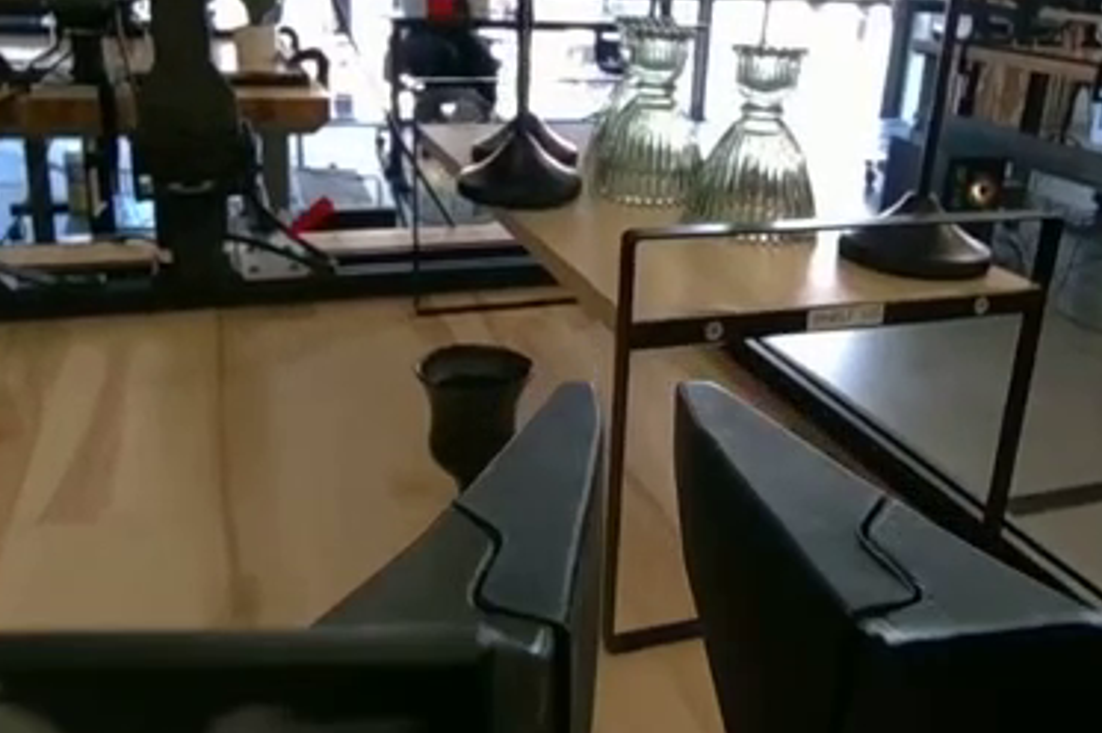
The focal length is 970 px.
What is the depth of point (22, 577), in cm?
42.3
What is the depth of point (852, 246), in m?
0.445
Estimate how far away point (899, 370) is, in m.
2.864
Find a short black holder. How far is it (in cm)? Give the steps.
Location: (474, 376)
Edges: (448, 470), (480, 347)
Apparent size = √((480 - 448)² + (470 - 347)²) = 127 px
Physical size ≈ 3.5 cm
Depth = focal length · physical size / apparent size = 970 · 3.5 / 127 = 26.7 cm
